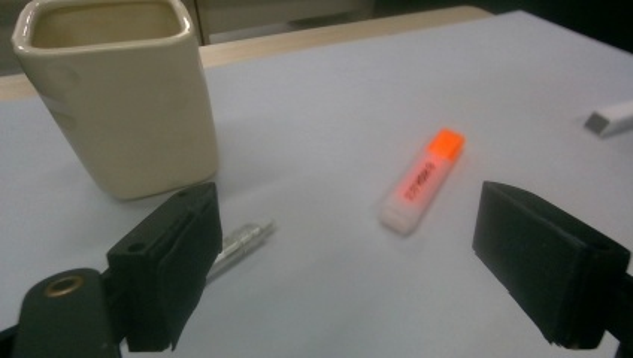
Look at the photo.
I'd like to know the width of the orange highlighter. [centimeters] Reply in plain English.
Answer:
The physical width of the orange highlighter comes out to 2.4 centimetres.
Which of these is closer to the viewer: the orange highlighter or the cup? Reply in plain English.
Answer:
Comparing how far the orange highlighter and the cup are from the camera, the nearer is the cup.
